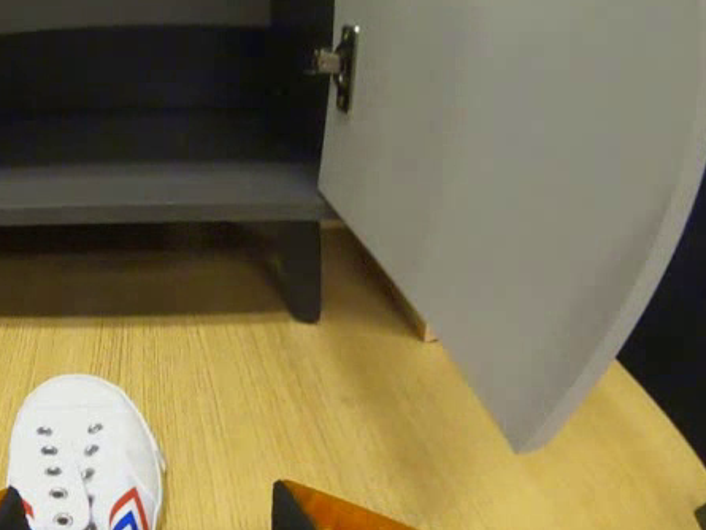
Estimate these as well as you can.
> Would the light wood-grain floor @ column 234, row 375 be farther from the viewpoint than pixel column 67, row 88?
no
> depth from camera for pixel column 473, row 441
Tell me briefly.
35.7 centimetres from the camera.
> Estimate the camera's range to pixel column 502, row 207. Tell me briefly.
Maybe 20.6 centimetres.
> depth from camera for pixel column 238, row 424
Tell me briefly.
Maybe 32.1 centimetres.
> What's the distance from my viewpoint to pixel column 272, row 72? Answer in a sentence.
The camera is 53.4 centimetres from pixel column 272, row 72.
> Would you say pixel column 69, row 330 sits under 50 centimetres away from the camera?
yes
